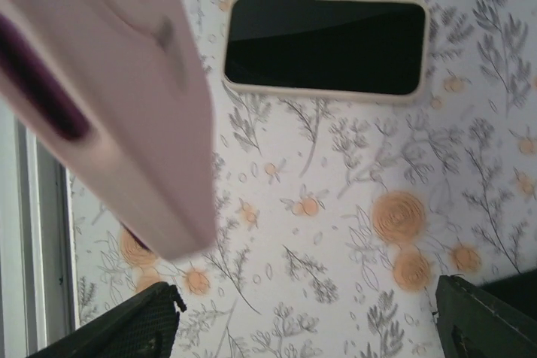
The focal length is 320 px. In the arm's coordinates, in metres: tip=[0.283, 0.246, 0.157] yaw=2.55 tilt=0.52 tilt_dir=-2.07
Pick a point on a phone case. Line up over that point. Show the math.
Phone case: pixel (92, 68)
Spot straight below the gripper: (323, 244)
Offset right in the image ≈ -0.026 m
Offset up in the image ≈ 0.045 m
Image right, in the arm's axes = (cos(yaw), sin(yaw)) = (cos(2.55), sin(2.55)) = (-0.830, 0.558)
Image up, in the arm's axes = (-sin(yaw), cos(yaw)) = (-0.558, -0.830)
Move = offset right × image right + offset up × image up = -0.026 × (-0.830, 0.558) + 0.045 × (-0.558, -0.830) = (-0.004, -0.052) m
Goal = tip + move = (0.283, 0.246) + (-0.004, -0.052) = (0.279, 0.194) m
Distance to move = √((-0.004)² + (-0.052)²) = 0.052 m
Lined up to begin with (within 0.02 m)? 0.052 ≥ 0.02, so no
